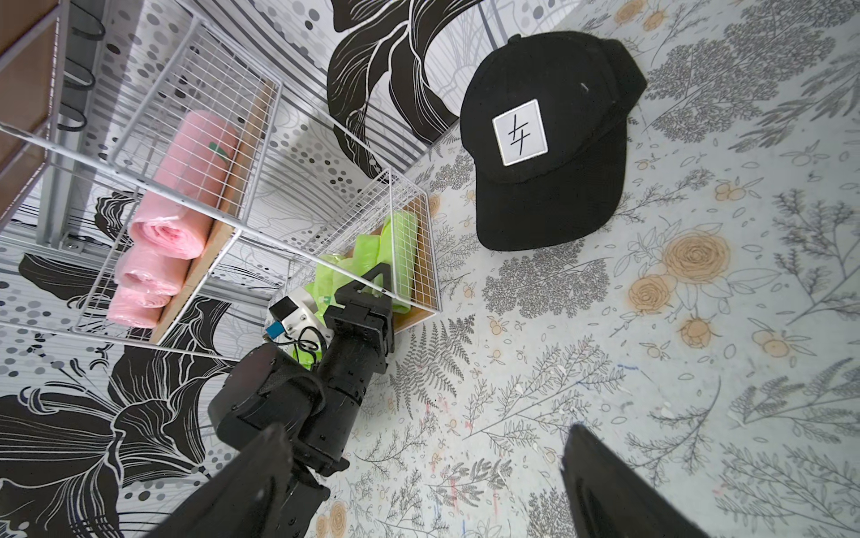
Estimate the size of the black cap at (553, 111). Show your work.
Physical size ≈ 19.4 cm
Edges: (546, 33), (565, 241)
Apparent size = sqrt((565 - 546)^2 + (241 - 33)^2) = 209 px
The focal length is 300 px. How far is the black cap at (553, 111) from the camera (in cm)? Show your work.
Depth = focal length * physical size / apparent size = 300 * 19.4 / 209 = 27.8 cm
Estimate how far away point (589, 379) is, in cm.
26.1
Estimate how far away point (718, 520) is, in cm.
19.0
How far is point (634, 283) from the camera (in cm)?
26.0
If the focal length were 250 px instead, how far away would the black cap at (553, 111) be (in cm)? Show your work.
Depth = focal length * physical size / apparent size = 250 * 19.4 / 209 = 23.2 cm
